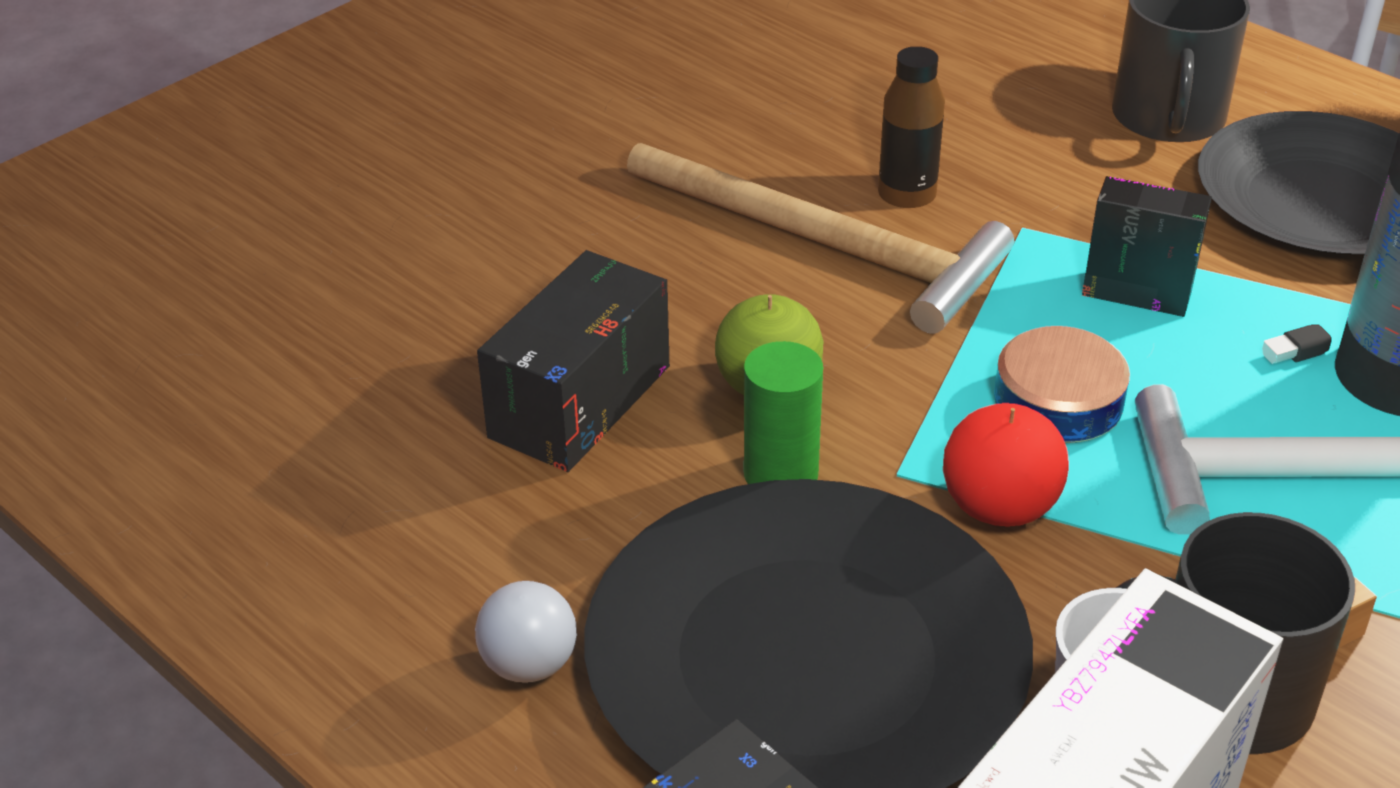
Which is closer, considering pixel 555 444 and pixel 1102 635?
pixel 1102 635

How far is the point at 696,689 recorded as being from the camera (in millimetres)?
1035

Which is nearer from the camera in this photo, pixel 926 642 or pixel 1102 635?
pixel 1102 635

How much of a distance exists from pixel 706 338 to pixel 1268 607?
1.395ft

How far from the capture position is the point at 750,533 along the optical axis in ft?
3.667

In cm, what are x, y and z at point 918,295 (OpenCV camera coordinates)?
(15.6, -7.0, 131.0)

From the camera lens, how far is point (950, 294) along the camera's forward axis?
4.158 ft

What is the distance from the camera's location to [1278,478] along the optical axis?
3.810 ft

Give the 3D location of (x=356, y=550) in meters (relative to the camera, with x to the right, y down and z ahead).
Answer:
(-0.210, 0.096, 1.125)

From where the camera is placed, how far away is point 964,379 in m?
1.237

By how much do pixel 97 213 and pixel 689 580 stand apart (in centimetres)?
59.8

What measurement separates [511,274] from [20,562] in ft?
3.386

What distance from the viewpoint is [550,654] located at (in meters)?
1.015

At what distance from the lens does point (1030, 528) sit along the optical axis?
1.133 metres

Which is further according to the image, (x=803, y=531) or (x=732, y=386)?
(x=732, y=386)

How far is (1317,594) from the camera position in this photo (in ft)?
3.309

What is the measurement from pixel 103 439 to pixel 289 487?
13.8 cm

